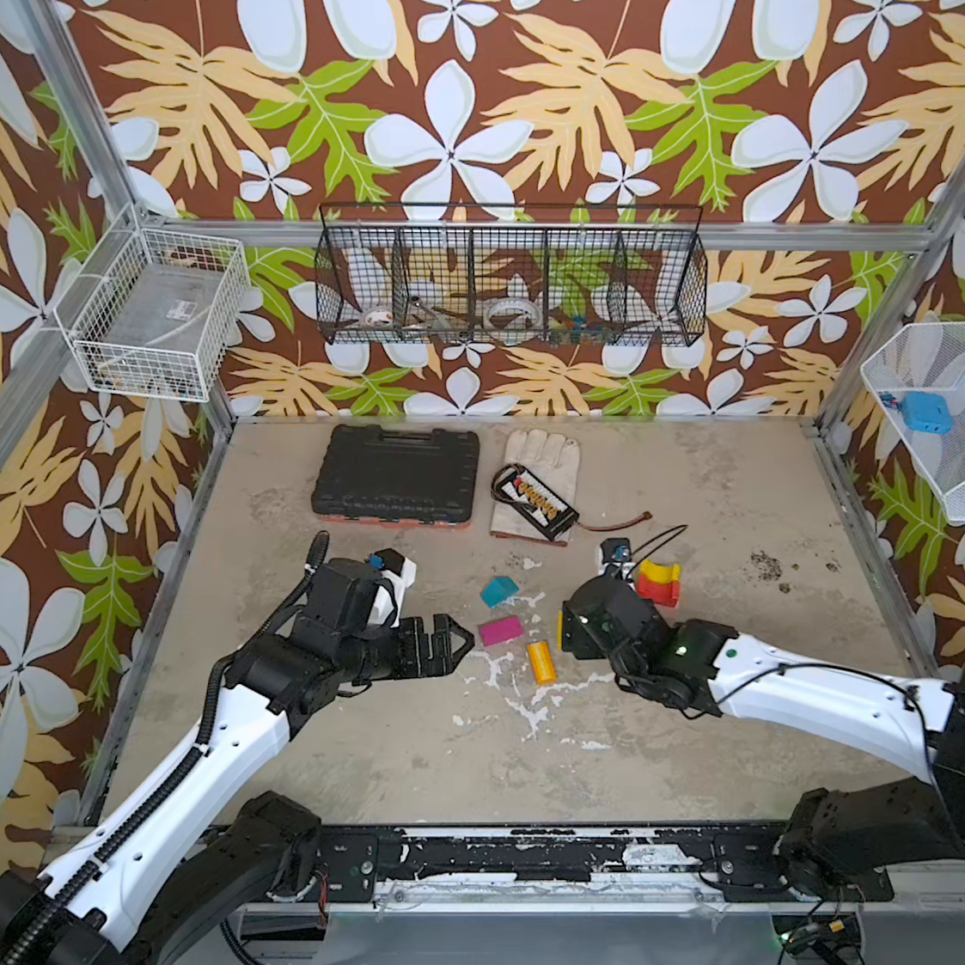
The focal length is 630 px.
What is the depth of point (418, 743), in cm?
85.7
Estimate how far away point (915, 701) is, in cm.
46.6
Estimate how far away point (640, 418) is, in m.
1.272
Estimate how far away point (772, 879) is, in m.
0.746
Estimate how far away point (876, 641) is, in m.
0.949
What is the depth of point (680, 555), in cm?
104.1
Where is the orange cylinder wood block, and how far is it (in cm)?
(545, 668), 90.2 cm
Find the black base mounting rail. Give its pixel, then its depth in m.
(672, 864), 0.765 m
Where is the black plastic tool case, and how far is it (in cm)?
(365, 473), 109.4 cm
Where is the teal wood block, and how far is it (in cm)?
(494, 593), 97.7 cm
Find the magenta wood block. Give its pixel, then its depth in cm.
(494, 632), 95.8 cm
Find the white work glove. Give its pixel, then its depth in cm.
(552, 459), 115.1 cm
